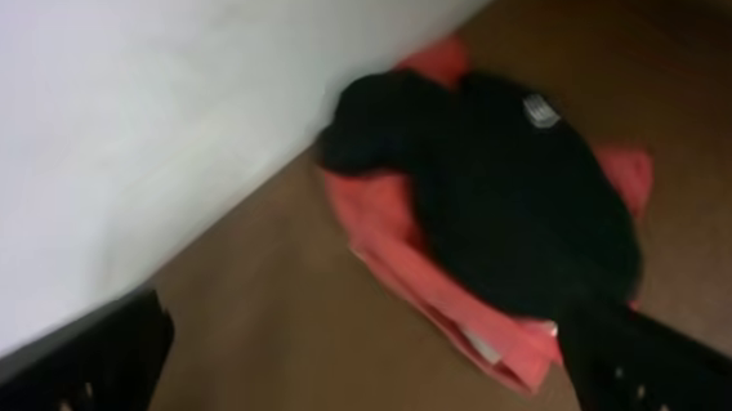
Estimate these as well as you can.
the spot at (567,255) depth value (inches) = 12
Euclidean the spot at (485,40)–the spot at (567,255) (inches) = 11
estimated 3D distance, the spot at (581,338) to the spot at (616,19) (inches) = 18
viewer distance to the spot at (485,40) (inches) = 19
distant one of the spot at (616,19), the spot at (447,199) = spot at (616,19)
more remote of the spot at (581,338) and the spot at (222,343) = spot at (222,343)
